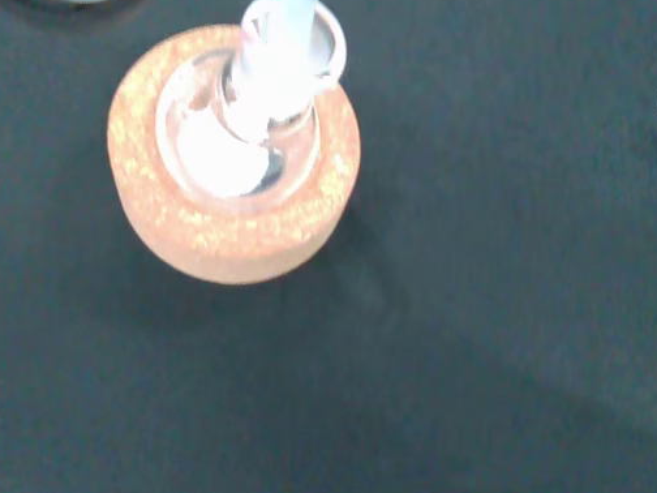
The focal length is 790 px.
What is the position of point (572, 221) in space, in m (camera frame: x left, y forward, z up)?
(-0.090, 0.292, 0.009)

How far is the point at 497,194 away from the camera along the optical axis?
0.953ft

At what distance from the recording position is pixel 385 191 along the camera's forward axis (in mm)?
284

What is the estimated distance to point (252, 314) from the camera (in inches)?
10.35

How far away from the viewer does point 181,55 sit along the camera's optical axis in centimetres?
25.3

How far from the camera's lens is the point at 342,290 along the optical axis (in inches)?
10.63

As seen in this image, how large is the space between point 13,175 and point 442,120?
0.493 ft

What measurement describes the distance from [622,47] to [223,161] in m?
0.177

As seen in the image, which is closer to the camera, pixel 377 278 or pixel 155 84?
pixel 155 84

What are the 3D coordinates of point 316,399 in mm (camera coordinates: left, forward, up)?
(4, 258, -50)

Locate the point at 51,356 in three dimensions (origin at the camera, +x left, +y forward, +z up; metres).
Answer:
(0.086, 0.249, -0.034)

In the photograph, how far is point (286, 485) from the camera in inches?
9.77

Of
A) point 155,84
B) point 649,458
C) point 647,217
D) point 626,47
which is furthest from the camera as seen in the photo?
point 626,47

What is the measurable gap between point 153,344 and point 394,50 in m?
0.141

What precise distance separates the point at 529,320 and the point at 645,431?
0.177ft

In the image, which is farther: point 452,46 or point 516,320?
point 452,46

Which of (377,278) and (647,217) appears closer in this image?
(377,278)

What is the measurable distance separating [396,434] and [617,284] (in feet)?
0.325

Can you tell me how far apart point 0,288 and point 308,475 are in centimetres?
11.3

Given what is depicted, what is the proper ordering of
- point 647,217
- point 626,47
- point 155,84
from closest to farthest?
point 155,84 < point 647,217 < point 626,47

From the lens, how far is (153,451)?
24.5 cm

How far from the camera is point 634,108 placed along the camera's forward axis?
311 millimetres

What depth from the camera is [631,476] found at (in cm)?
26.6
